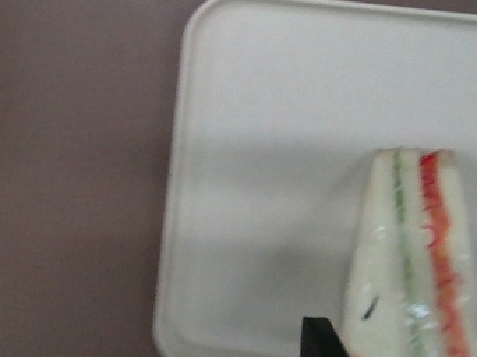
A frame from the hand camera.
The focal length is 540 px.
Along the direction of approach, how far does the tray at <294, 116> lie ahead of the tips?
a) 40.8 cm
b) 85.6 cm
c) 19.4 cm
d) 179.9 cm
c)
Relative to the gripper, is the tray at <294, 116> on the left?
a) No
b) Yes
a)
